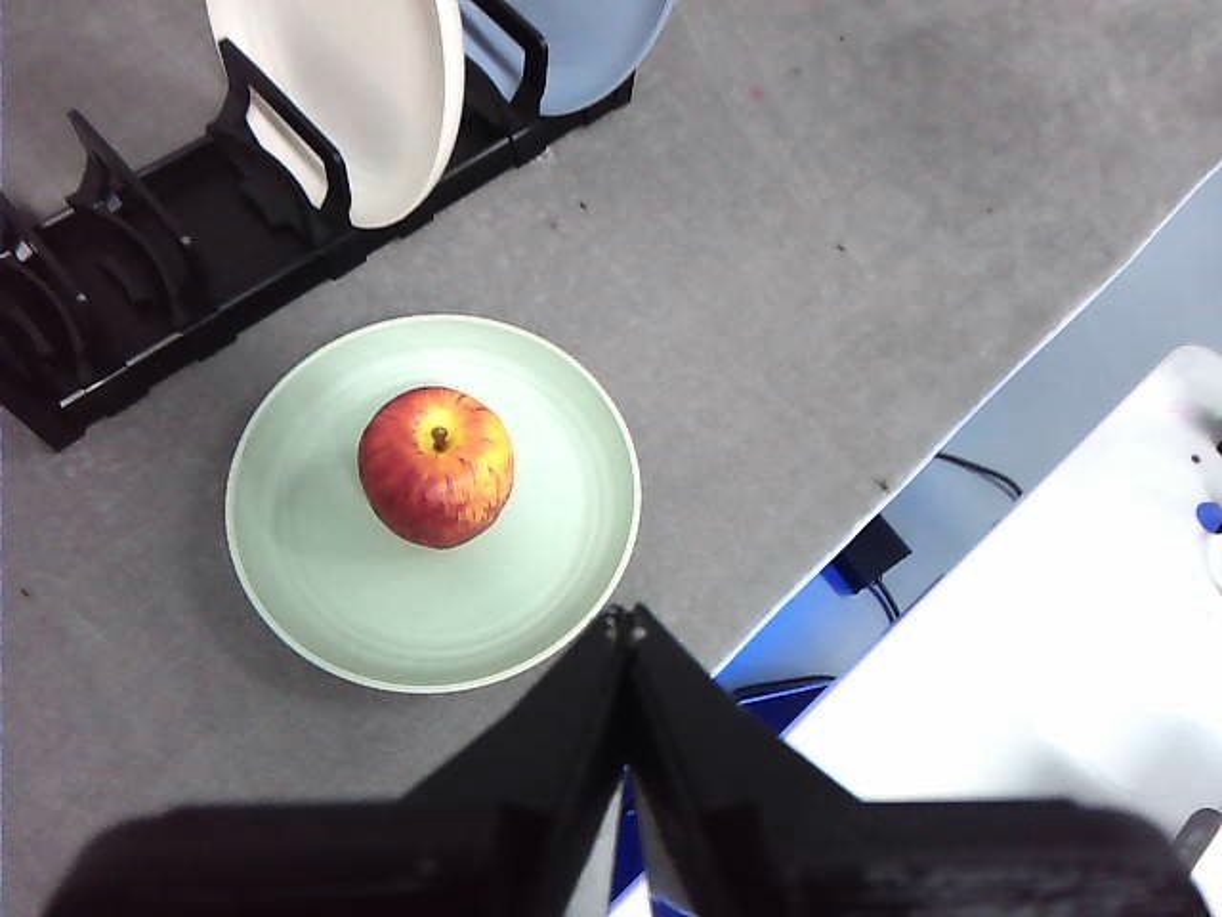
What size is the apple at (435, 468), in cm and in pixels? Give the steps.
Real size ≈ 7.6 cm
Edge pixels: (435, 386), (435, 547)
Size in the image = 547 − 386 = 161 px
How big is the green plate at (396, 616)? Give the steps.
Real size ≈ 20.0 cm
Edge pixels: (231, 554), (635, 453)
Size in the image = √((635 − 231)² + (554 − 453)²) = 416 px
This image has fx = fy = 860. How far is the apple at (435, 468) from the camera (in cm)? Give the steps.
Distance = focal length × real size / size in the image = 860 × 7.6 / 161 = 40.6 cm
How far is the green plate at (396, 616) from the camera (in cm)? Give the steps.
Distance = focal length × real size / size in the image = 860 × 20.0 / 416 = 41.3 cm
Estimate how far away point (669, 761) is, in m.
0.087
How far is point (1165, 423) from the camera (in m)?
0.526
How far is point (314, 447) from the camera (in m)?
0.451
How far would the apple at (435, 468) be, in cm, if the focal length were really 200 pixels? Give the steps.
Distance = focal length × real size / size in the image = 200 × 7.6 / 161 = 9.4 cm
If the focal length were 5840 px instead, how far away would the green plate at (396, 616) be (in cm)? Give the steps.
Distance = focal length × real size / size in the image = 5840 × 20.0 / 416 = 280.8 cm
